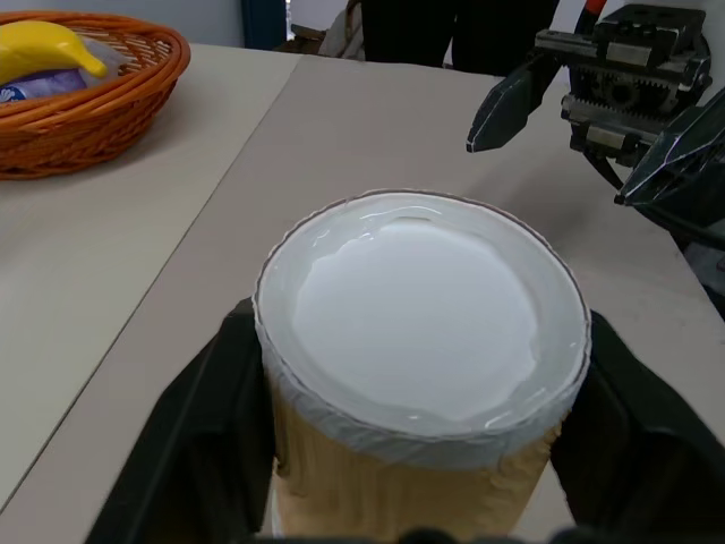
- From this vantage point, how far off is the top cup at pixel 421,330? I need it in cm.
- 6.8 cm
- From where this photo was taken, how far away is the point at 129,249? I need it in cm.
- 31.7 cm
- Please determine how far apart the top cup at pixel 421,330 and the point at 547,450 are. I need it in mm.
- 27 mm
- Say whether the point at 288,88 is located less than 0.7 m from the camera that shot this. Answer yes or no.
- yes
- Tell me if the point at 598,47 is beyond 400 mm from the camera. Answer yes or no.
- no
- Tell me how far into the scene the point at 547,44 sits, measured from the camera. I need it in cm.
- 20.4 cm
